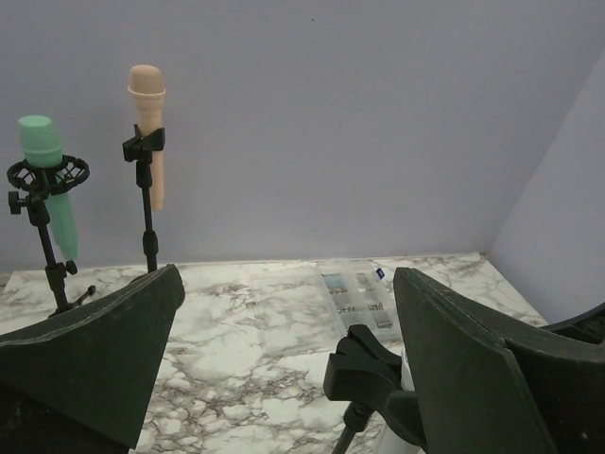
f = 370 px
Measure the straight-line distance from pixel (318, 18) to pixel (485, 206). (Unit: millimetres) A rough figure will do. Tell me briefly.
Answer: Estimated: 629 mm.
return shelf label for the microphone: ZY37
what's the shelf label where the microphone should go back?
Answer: the microphone should go back to shelf ZY37.
Estimate how far pixel (168, 433) lies from the clip at pixel (364, 374) in the physical scene. (Unit: millimetres) A rough figure will do. Tell me briefly.
Answer: approx 378 mm
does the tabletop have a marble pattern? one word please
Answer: yes
Can you tell how far pixel (321, 364) is from the camera, in millimetres? A rough figure will do. Answer in a sentence.
Answer: It's roughly 645 mm from the lens.
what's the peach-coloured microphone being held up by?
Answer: a black stand
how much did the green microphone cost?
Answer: i can't tell its price from a photo.
